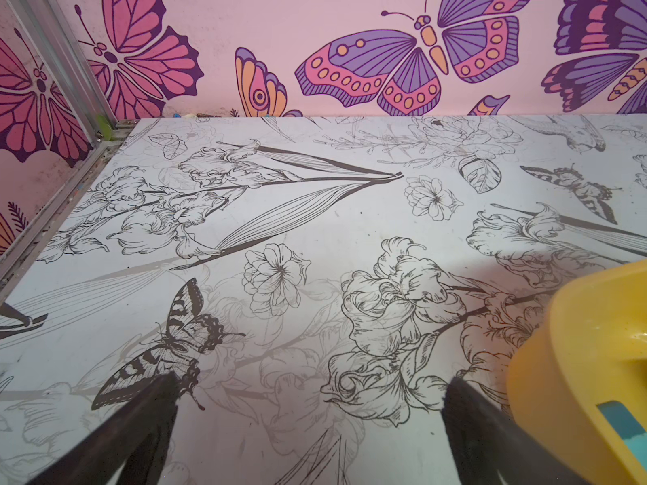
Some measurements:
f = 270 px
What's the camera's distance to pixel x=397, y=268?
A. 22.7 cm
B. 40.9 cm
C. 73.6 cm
A

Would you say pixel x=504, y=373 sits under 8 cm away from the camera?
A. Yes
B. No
B

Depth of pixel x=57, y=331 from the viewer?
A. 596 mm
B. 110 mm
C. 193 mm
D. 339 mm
C

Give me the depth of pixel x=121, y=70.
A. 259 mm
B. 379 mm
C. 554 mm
B

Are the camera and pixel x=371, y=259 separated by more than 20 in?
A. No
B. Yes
A

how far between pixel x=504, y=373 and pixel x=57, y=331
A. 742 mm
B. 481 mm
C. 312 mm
C

